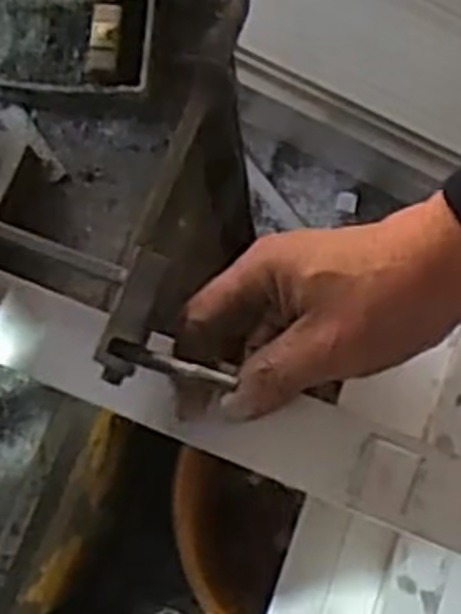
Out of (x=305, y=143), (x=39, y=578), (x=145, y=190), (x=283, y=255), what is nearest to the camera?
(x=283, y=255)

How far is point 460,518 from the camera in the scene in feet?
1.454

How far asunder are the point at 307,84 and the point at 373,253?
65.1 centimetres

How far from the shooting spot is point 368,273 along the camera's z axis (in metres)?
0.418

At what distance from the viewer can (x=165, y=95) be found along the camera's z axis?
55.9 centimetres

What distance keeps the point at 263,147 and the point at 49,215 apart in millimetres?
763

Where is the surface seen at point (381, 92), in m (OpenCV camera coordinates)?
(0.153, -0.217, 1.031)

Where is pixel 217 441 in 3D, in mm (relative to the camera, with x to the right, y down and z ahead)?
(-6, 59, 460)

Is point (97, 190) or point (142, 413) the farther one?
point (97, 190)

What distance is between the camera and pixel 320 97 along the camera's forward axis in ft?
3.481

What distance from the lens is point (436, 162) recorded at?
41.94 inches

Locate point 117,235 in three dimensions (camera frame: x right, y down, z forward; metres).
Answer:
(-0.058, -0.037, 0.542)

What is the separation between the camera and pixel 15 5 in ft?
1.849

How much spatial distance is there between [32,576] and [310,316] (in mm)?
454

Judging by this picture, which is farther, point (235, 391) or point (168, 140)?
point (168, 140)

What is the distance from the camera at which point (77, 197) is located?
0.550 metres

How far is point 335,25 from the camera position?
1.050 meters

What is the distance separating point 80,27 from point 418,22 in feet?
2.019

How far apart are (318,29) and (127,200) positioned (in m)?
0.566

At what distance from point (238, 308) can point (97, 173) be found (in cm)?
14.4

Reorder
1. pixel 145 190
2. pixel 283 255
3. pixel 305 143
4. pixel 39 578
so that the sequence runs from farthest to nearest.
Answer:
pixel 305 143 > pixel 39 578 > pixel 145 190 > pixel 283 255

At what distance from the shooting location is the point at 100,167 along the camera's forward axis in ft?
1.812
